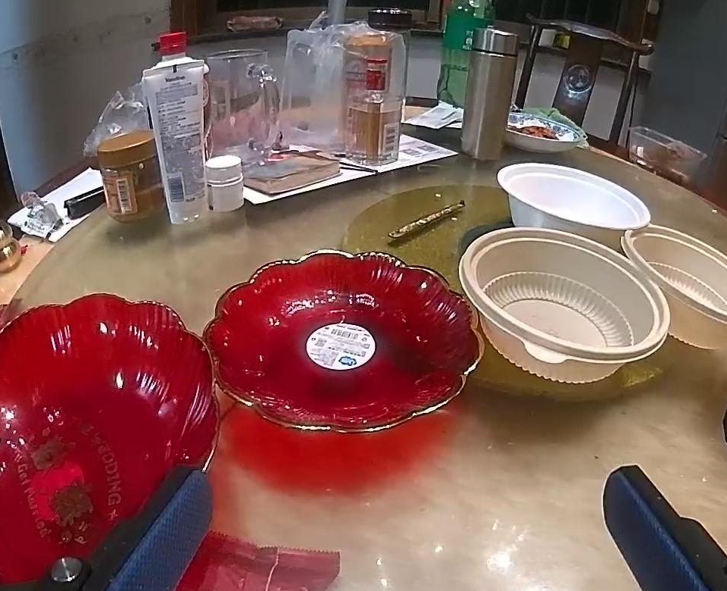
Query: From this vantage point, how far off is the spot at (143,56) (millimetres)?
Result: 1356
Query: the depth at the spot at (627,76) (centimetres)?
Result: 118.0
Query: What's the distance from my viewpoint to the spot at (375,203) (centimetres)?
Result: 48.5
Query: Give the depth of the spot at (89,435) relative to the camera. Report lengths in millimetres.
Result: 222
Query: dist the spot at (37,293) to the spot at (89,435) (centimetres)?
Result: 24.4
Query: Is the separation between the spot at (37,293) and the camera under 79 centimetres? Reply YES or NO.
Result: YES
